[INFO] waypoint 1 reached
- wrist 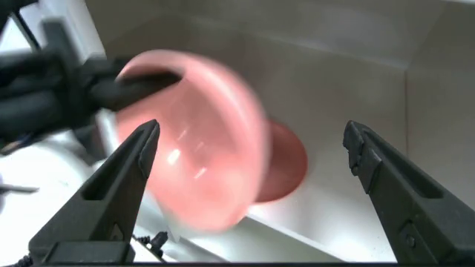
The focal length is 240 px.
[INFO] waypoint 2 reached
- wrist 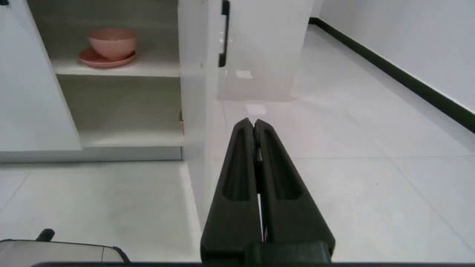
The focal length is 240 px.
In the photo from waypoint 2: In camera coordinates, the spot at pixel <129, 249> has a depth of 72.2 centimetres.
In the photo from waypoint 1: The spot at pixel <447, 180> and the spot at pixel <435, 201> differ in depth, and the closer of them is the spot at pixel <435, 201>.
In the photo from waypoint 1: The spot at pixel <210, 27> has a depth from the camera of 63.6 centimetres.
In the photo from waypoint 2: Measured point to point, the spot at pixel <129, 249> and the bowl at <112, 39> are 67.8 centimetres apart.
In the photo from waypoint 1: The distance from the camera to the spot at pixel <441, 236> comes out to 6.1 centimetres.
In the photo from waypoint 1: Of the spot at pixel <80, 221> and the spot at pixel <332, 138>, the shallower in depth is the spot at pixel <80, 221>.
